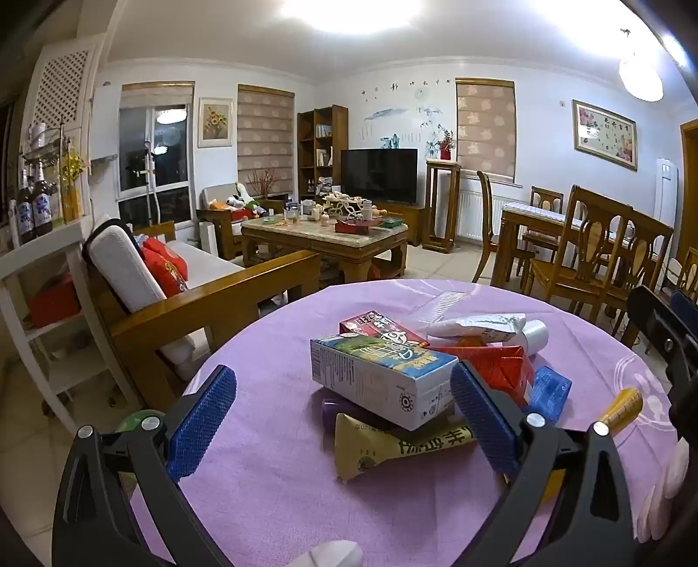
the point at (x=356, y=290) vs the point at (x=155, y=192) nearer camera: the point at (x=356, y=290)
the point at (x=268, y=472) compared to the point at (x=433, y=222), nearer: the point at (x=268, y=472)
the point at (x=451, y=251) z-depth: 3.20 meters
